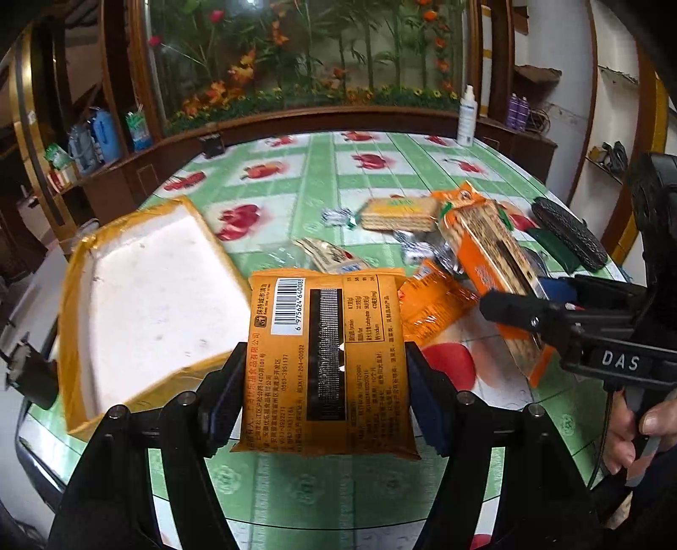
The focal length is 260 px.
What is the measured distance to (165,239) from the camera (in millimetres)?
306

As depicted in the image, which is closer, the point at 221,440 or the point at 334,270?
the point at 221,440

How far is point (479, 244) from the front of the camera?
13.5cm

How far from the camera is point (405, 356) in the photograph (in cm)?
10.5

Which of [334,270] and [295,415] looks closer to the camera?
[295,415]

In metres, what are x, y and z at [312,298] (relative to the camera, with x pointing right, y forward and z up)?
(-0.006, 0.118, -0.009)

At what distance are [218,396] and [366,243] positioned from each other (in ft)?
0.740

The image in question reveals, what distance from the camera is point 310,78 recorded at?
1045 mm

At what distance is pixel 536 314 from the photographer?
0.327ft

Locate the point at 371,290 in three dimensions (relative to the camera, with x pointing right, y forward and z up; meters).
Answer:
(0.022, 0.121, -0.006)

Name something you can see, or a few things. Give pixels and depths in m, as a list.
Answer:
- orange packet (324, 360): 0.102 m
- white tray (140, 305): 0.225 m

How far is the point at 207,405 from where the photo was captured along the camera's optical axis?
71 millimetres

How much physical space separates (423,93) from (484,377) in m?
1.465

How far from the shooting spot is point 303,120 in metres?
1.117

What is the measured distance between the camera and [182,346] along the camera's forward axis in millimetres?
192

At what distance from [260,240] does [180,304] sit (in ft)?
0.384

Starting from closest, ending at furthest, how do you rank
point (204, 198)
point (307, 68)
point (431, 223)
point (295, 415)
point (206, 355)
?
point (295, 415), point (206, 355), point (431, 223), point (204, 198), point (307, 68)

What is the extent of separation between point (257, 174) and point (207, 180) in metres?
0.110
